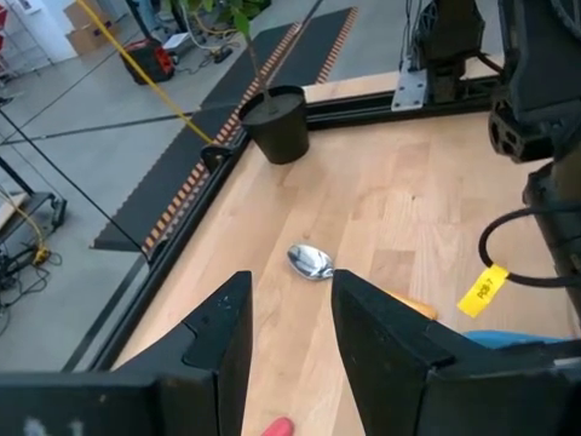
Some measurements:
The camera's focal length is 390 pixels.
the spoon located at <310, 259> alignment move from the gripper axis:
Right: 0.053 metres, then down: 0.156 metres.
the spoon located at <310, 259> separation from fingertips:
0.384 metres.
